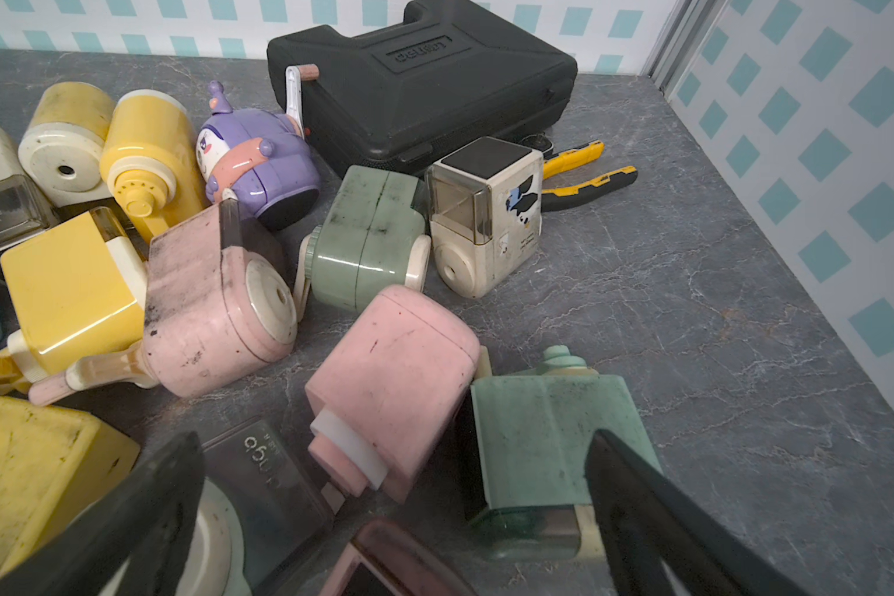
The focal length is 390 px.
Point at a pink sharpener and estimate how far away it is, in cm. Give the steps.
Location: (390, 372)
Edges: (325, 360), (444, 429)
Size in the image = √((444 - 325)² + (429 - 360)²) = 138 px
True size ≈ 5.4 cm
Distance = focal length × true size / size in the image = 390 × 5.4 / 138 = 15.3 cm
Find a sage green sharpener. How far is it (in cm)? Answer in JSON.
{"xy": [542, 433], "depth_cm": 16.9}
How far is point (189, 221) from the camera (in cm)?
23.0
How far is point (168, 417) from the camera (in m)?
0.22
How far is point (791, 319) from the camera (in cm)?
27.5
